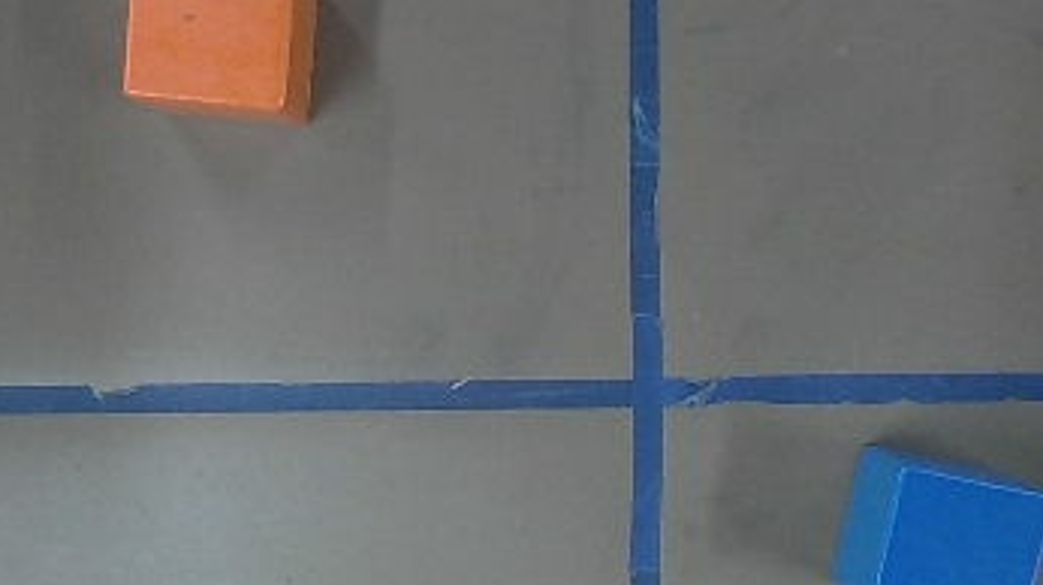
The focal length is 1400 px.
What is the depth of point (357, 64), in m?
0.467
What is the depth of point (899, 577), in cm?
42.8
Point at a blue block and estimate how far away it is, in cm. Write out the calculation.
Location: (945, 541)
Opposite edges: (844, 525), (1038, 570)
Apparent size = √((1038 - 844)² + (570 - 525)²) = 199 px
True size ≈ 6.3 cm
Depth = focal length × true size / apparent size = 1400 × 6.3 / 199 = 44.3 cm
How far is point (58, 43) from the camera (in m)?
0.470
